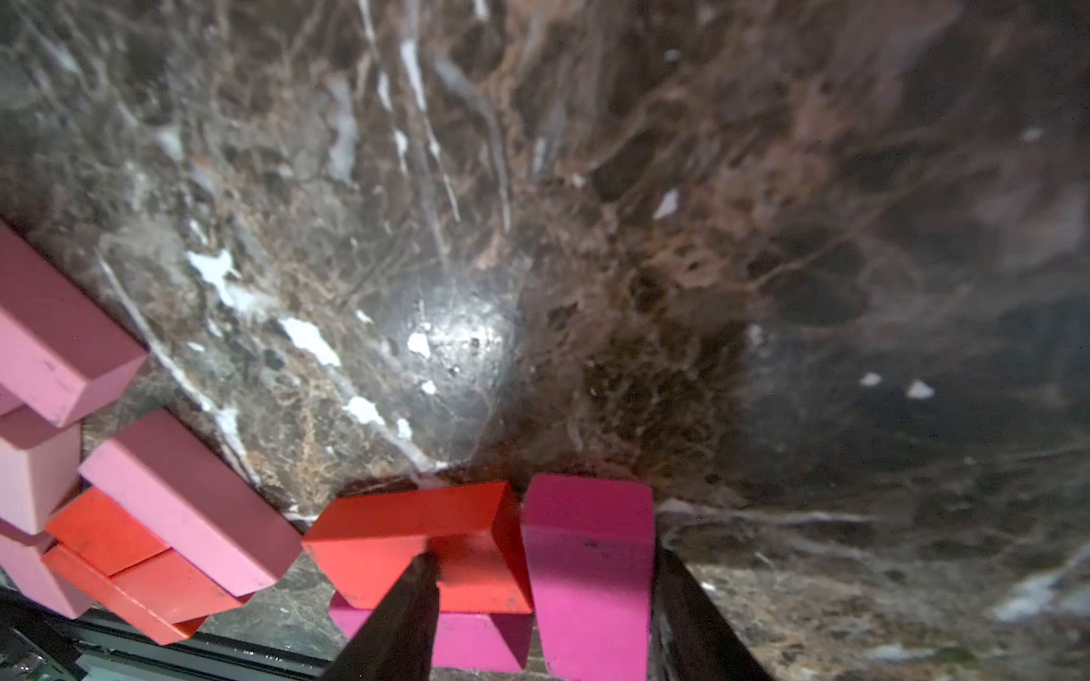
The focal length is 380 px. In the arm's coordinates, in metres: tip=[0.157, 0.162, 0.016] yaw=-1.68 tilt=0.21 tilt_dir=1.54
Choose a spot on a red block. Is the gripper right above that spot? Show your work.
Red block: at (413, 518)
Spot straight below the gripper: (542, 568)
Offset right in the image ≈ -0.033 m
Offset up in the image ≈ 0.008 m
Image right, in the arm's axes = (cos(yaw), sin(yaw)) = (cos(-1.68), sin(-1.68)) = (-0.109, -0.994)
Image up, in the arm's axes = (-sin(yaw), cos(yaw)) = (0.994, -0.109)
Move = offset right × image right + offset up × image up = -0.033 × (-0.109, -0.994) + 0.008 × (0.994, -0.109) = (0.012, 0.032) m
Goal = tip + move = (0.157, 0.162) + (0.012, 0.032) = (0.169, 0.194) m
Length of the move = √(0.012² + 0.032²) = 0.034 m
Lined up (within 0.02 m)? 0.034 ≥ 0.02, so no
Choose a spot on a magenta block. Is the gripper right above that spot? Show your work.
Magenta block: at (590, 567)
Spot straight below the gripper: (542, 568)
Offset right in the image ≈ 0.012 m
Offset up in the image ≈ 0.011 m
Image right, in the arm's axes = (cos(yaw), sin(yaw)) = (cos(-1.68), sin(-1.68)) = (-0.109, -0.994)
Image up, in the arm's axes = (-sin(yaw), cos(yaw)) = (0.994, -0.109)
Move = offset right × image right + offset up × image up = 0.012 × (-0.109, -0.994) + 0.011 × (0.994, -0.109) = (0.010, -0.013) m
Goal = tip + move = (0.157, 0.162) + (0.010, -0.013) = (0.167, 0.149) m
Length of the move = √(0.010² + (-0.013)²) = 0.016 m
Lined up (within 0.02 m)? 0.016 < 0.02, so yes
